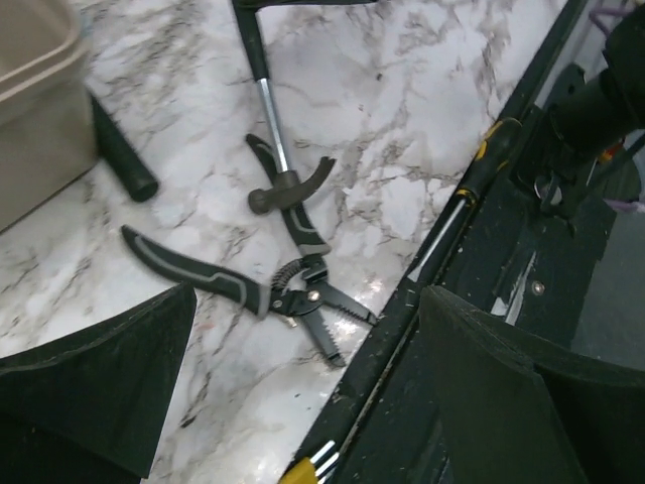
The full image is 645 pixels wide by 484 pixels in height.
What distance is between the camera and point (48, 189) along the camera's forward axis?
23.0 cm

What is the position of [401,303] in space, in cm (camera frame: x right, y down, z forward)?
(5.7, 4.2, 29.4)

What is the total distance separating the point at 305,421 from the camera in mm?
245

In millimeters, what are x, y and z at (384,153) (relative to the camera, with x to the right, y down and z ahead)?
(50, -78, 331)

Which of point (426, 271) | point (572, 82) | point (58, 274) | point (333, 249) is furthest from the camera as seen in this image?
point (572, 82)

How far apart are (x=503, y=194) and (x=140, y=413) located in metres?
0.342

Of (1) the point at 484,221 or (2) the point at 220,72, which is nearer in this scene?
(2) the point at 220,72

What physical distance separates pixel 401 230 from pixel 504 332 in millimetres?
219

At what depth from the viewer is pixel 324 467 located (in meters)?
0.246

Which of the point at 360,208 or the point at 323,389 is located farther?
the point at 360,208

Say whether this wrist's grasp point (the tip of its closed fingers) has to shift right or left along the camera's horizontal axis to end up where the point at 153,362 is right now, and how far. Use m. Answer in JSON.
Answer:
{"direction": "left", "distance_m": 0.043}

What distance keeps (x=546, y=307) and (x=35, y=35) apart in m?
0.389

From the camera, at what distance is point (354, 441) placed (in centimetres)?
25.5

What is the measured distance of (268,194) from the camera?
0.274m

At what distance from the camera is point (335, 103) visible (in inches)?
13.09

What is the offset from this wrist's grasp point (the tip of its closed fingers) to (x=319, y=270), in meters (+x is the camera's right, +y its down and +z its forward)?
(0.003, -0.002, 0.124)

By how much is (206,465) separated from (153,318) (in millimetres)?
152

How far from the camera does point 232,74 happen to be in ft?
1.021

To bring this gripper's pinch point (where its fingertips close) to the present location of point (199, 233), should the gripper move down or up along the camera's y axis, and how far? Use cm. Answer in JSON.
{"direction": "up", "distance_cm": 2.8}

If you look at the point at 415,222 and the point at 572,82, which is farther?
the point at 572,82

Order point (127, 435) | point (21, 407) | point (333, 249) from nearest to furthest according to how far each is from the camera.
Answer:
point (21, 407), point (127, 435), point (333, 249)

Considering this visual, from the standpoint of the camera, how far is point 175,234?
259 mm

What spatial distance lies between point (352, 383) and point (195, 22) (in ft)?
0.998

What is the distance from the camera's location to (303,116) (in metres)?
0.319

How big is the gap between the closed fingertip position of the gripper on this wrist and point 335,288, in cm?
12.5

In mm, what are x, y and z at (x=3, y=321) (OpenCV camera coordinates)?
(-178, 41, 216)

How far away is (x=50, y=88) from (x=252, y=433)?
0.205 metres
